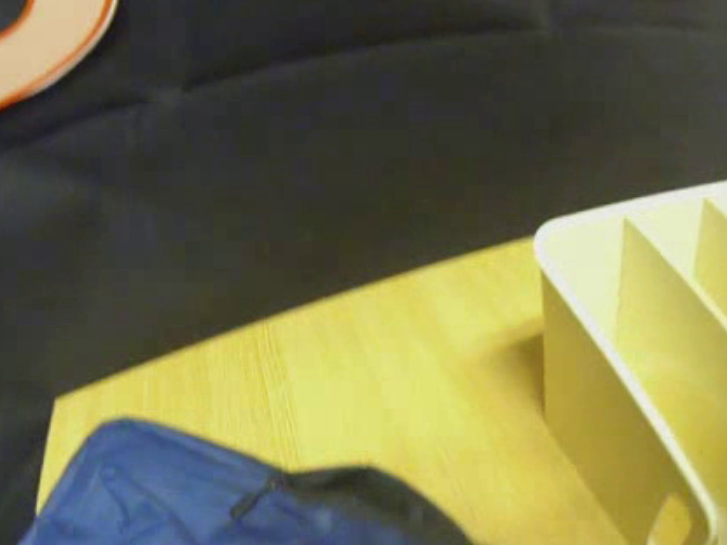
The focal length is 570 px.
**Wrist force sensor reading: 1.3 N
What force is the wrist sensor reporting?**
1.3 N

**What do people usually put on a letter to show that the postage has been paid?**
A postage stamp

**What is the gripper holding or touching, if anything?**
It can't be determined, as no contact between a gripper and an object is clearly visible.

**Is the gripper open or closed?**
I can't tell, because no gripper fingers can be clearly made out in the photo.

**What's the range from the camera to the table located at (374, 378), in millimeters?**
547 millimeters or so.

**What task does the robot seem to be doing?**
The task isn't clear from this photo alone, but it may involve handling items on a wooden table.

